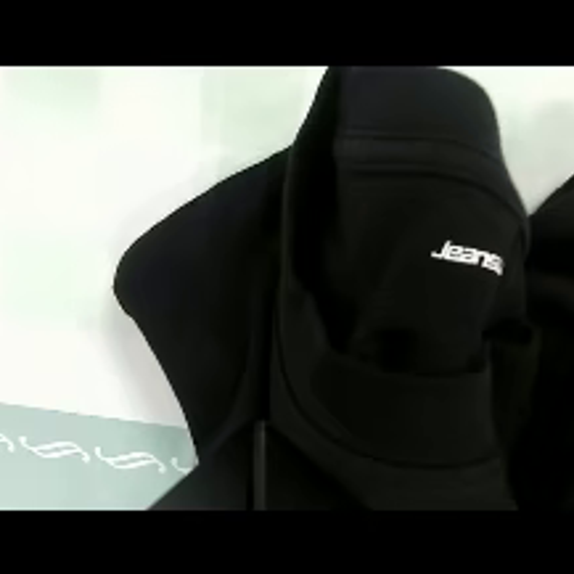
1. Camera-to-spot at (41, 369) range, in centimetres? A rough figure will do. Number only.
28
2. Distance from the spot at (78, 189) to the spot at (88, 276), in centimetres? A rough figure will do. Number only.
4
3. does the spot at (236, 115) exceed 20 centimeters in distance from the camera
Yep.
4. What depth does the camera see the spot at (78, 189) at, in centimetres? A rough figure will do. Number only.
27
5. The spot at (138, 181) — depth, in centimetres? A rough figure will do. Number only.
27
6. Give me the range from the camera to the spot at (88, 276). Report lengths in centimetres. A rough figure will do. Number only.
27
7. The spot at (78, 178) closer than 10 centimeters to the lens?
Nope.
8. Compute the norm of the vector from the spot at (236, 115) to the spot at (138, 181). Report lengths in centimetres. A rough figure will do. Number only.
5
